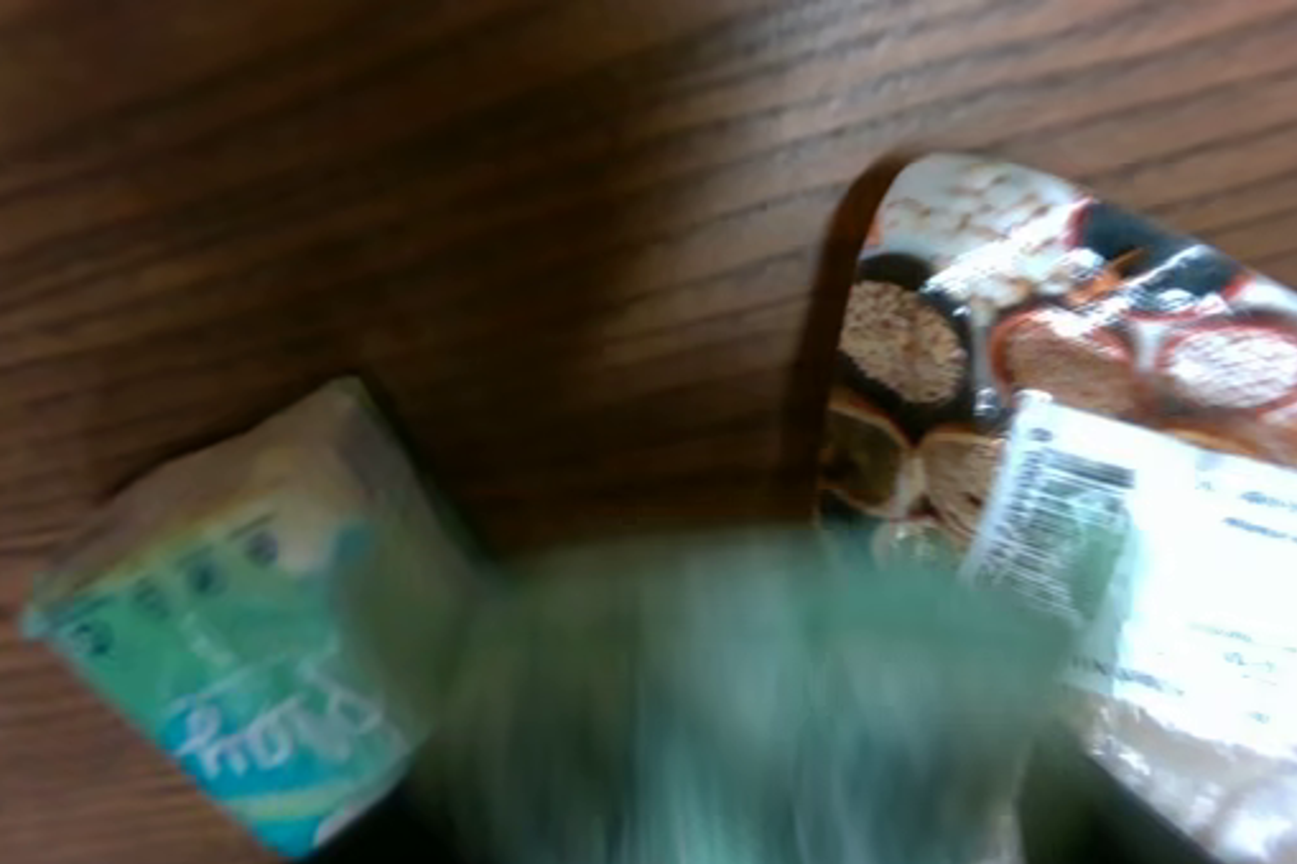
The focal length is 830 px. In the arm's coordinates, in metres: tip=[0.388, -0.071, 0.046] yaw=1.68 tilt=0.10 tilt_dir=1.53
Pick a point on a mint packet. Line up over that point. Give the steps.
Mint packet: pixel (276, 539)
Where the gripper would land: (735, 513)
Error right in the image ≈ -0.059 m
Error up in the image ≈ 0.018 m (measured in the arm's xy plane; from this camera angle, the point appears below the landing spot)
Image right, in the arm's axes = (cos(yaw), sin(yaw)) = (cos(1.68), sin(1.68)) = (-0.109, 0.994)
Image up, in the arm's axes = (-sin(yaw), cos(yaw)) = (-0.994, -0.109)
Move = error right × image right + error up × image up = -0.059 × (-0.109, 0.994) + 0.018 × (-0.994, -0.109) = (-0.011, -0.061) m
New position = tip + move = (0.388, -0.071) + (-0.011, -0.061) = (0.377, -0.132) m
Length of the move = √((-0.011)² + (-0.061)²) = 0.062 m
Lined up already (within 0.02 m)? 0.062 ≥ 0.02, so no
